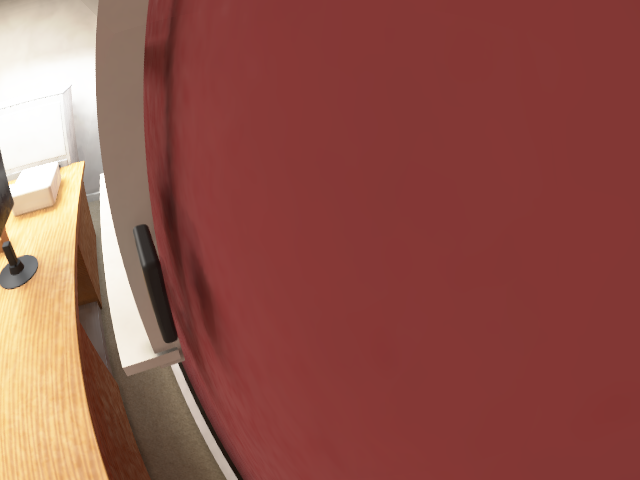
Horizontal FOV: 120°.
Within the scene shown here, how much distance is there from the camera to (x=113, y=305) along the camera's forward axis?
0.703m

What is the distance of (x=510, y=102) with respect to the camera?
0.064 m

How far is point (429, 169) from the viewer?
91 millimetres

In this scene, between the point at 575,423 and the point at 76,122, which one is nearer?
the point at 575,423

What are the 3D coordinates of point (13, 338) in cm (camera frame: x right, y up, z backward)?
(-132.9, -42.7, -79.1)

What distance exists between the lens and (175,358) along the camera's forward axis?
66.1 centimetres

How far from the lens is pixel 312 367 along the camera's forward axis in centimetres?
19.0

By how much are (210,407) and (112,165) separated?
39.95 inches

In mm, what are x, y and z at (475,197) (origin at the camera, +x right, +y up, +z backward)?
(45, 12, -80)

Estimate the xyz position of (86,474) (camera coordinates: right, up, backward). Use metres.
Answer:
(-0.719, -0.722, -0.538)

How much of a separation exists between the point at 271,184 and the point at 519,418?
0.550 ft

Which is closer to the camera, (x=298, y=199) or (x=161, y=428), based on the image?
(x=298, y=199)

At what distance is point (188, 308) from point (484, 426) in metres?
0.642

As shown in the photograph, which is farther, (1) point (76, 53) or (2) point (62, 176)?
(1) point (76, 53)

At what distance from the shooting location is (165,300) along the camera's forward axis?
361 millimetres

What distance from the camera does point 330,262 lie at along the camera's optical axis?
146 millimetres

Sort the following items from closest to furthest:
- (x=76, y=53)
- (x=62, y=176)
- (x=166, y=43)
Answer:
1. (x=166, y=43)
2. (x=62, y=176)
3. (x=76, y=53)

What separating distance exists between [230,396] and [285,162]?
50.5cm

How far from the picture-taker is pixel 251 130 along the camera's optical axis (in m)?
0.182

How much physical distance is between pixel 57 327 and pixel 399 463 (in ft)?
4.703

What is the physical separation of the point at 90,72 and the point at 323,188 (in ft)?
12.602

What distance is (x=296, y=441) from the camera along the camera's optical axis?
0.267 metres

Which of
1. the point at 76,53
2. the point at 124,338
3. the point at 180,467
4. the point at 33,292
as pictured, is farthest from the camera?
the point at 76,53
